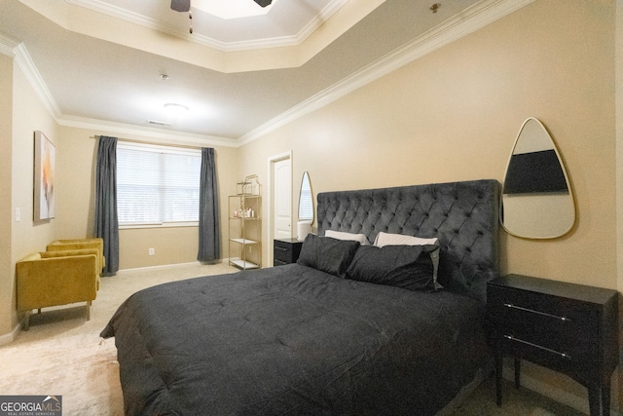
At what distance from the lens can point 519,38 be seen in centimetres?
183

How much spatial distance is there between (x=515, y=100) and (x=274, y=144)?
3.50 meters

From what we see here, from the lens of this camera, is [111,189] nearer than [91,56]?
No

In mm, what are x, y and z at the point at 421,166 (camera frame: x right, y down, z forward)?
(985, -377, 2434)

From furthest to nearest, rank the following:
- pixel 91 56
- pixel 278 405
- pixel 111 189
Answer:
pixel 111 189
pixel 91 56
pixel 278 405

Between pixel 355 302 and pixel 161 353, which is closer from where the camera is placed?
pixel 161 353

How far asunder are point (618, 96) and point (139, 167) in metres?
6.08

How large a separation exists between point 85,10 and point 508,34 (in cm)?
336

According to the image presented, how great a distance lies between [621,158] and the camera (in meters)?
1.44

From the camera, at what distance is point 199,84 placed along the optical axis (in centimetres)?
323

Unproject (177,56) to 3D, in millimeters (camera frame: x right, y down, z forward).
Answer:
(-1338, -1508, 2703)

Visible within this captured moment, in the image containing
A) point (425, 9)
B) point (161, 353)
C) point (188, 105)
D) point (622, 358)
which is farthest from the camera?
point (188, 105)

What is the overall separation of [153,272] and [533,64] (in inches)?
230

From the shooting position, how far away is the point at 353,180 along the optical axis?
312cm

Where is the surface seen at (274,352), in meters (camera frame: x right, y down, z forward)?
(-0.15, 0.57, 1.07)

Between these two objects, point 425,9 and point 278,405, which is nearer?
point 278,405

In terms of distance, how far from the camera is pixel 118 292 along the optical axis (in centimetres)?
386

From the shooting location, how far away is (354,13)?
2178 millimetres

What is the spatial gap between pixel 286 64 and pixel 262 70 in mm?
278

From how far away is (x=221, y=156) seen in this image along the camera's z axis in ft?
19.2

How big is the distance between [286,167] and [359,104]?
177 cm

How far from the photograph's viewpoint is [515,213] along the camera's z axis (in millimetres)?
1854

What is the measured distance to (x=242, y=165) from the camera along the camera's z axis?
19.0 feet
